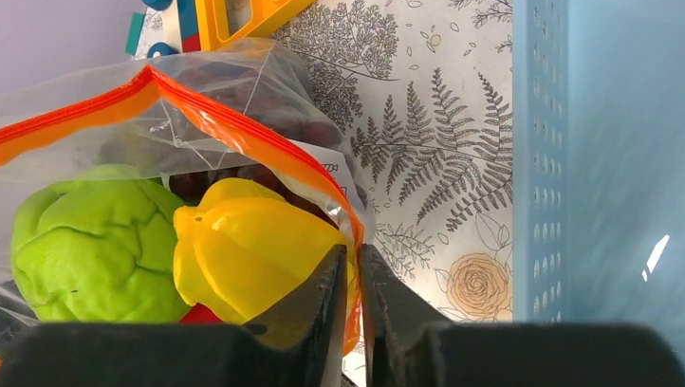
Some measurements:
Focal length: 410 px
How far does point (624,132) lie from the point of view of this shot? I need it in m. The depth is 0.204 m.
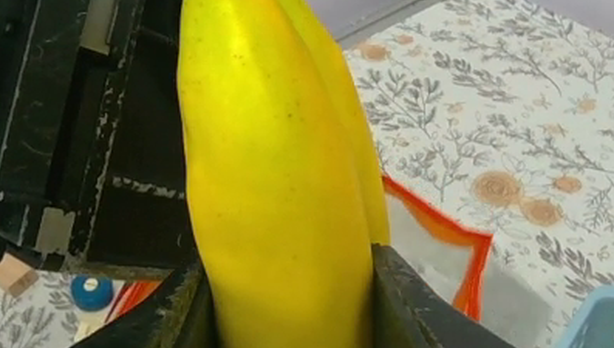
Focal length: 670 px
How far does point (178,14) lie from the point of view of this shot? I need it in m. The depth is 0.173 m.
